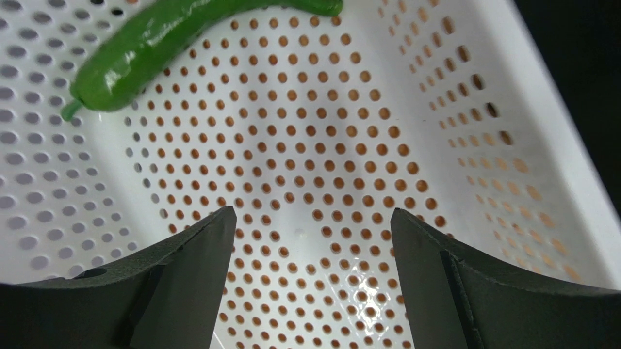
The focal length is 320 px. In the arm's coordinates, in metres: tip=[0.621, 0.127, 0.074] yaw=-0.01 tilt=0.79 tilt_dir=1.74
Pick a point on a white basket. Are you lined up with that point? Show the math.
White basket: at (374, 110)
Spot straight below the gripper: (327, 200)
Error right in the picture ~ 0.026 m
Error up in the picture ~ 0.054 m
Picture right, in the arm's axes = (cos(yaw), sin(yaw)) = (cos(-0.01), sin(-0.01)) = (1.000, -0.010)
Picture up, in the arm's axes = (-sin(yaw), cos(yaw)) = (0.010, 1.000)
Move = error right * picture right + error up * picture up = 0.026 * (1.000, -0.010) + 0.054 * (0.010, 1.000) = (0.027, 0.054) m
Target = tip + move = (0.621, 0.127) + (0.027, 0.054) = (0.648, 0.181) m
Distance to move = sqrt(0.027**2 + 0.054**2) = 0.060 m
Lined up (within 0.02 m)? 0.060 >= 0.02, so no
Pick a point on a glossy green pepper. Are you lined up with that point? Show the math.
Glossy green pepper: at (132, 57)
Spot straight below the gripper: (327, 200)
Error right in the picture ~ -0.104 m
Error up in the picture ~ 0.081 m
Picture right, in the arm's axes = (cos(yaw), sin(yaw)) = (cos(-0.01), sin(-0.01)) = (1.000, -0.010)
Picture up, in the arm's axes = (-sin(yaw), cos(yaw)) = (0.010, 1.000)
Move = error right * picture right + error up * picture up = -0.104 * (1.000, -0.010) + 0.081 * (0.010, 1.000) = (-0.103, 0.082) m
Target = tip + move = (0.621, 0.127) + (-0.103, 0.082) = (0.518, 0.209) m
Distance to move = sqrt((-0.103)**2 + 0.082**2) = 0.132 m
Lined up (within 0.02 m)? 0.132 >= 0.02, so no
